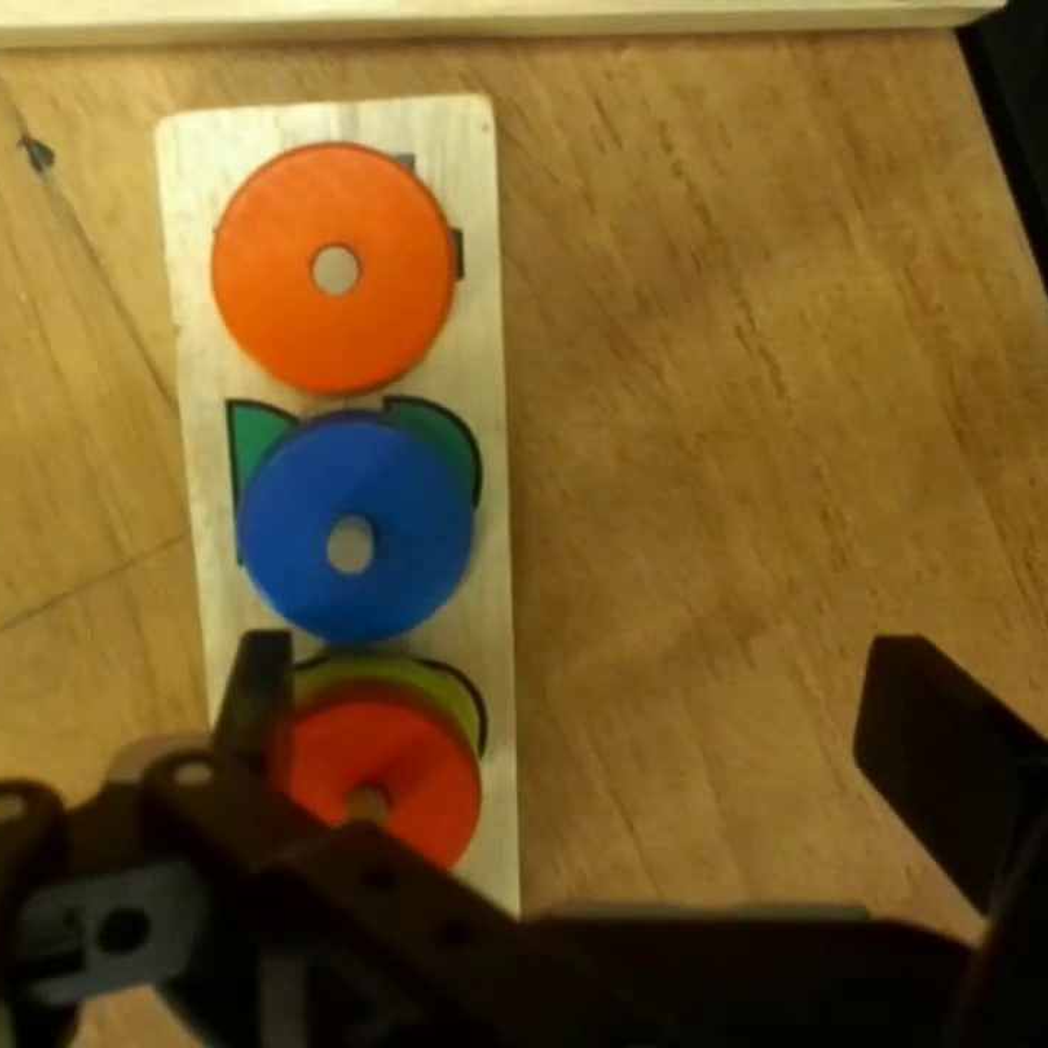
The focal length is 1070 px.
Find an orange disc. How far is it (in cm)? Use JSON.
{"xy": [335, 201], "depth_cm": 15.7}
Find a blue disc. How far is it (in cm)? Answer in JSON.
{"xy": [348, 470], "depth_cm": 16.5}
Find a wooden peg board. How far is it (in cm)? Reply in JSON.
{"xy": [219, 143], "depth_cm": 16.5}
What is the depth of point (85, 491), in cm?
19.0
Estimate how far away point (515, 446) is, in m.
0.188
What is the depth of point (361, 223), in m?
0.157
